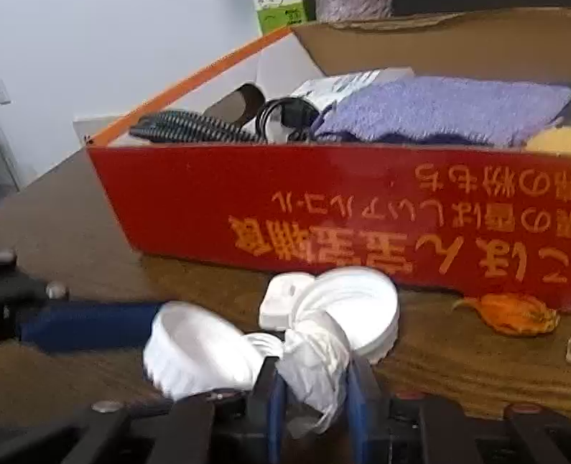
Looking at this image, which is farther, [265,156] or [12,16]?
[12,16]

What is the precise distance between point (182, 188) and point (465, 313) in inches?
5.33

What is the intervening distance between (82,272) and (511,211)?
9.68 inches

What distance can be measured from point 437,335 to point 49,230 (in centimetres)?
30.1

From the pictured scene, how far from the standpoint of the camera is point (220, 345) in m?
0.16

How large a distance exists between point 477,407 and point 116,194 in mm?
206

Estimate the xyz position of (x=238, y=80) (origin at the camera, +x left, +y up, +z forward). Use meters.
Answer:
(0.034, 0.105, 0.362)

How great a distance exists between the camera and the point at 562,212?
0.16 m

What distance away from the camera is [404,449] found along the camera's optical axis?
0.09 meters

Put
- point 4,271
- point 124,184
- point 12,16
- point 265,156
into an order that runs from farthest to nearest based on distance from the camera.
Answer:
point 12,16, point 124,184, point 265,156, point 4,271

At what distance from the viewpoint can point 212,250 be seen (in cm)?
26.1

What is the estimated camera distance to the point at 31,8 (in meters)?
1.17

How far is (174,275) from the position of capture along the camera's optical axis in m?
0.28

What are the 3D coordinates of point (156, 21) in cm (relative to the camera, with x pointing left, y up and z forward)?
(26.0, 41.7, 98.4)

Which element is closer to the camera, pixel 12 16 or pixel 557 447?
pixel 557 447

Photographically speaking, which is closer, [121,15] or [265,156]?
[265,156]

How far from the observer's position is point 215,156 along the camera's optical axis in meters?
0.22

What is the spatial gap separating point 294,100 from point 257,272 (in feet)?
0.37

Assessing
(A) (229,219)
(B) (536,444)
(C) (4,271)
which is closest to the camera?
(B) (536,444)

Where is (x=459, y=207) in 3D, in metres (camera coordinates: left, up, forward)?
(-0.059, 0.008, 0.175)

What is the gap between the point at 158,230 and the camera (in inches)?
10.81

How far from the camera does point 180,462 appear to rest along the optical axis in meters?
0.07

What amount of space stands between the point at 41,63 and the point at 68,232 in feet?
3.71
